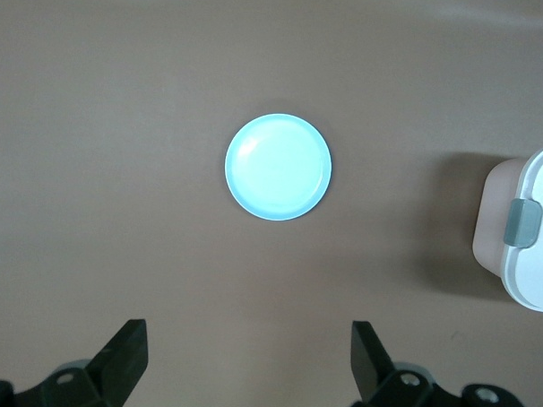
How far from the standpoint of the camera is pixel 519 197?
47.0 cm

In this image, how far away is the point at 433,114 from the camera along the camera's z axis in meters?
0.60

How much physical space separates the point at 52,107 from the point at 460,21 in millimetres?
733

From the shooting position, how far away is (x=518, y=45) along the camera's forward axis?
588mm

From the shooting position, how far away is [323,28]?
0.60m

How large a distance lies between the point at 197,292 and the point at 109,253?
183 millimetres

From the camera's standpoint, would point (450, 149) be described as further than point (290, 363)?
No

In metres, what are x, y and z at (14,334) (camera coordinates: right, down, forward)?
(-0.512, 0.262, 0.681)

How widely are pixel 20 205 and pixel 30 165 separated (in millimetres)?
80

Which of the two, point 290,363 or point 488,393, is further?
point 290,363

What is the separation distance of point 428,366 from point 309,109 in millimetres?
529

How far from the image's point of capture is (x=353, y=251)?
63.5cm

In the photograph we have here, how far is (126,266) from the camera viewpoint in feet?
2.15

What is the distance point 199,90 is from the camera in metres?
0.62

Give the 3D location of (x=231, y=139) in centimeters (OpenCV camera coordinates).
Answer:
(-7.1, -11.5, 62.5)

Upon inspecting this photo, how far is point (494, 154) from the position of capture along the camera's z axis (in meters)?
0.61

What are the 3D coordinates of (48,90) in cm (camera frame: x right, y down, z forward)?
(-40.6, -20.5, 63.0)

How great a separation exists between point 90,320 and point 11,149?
0.36 meters

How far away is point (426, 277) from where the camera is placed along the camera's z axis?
634 millimetres

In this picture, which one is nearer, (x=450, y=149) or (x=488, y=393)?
(x=488, y=393)

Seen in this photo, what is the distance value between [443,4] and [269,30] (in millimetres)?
298
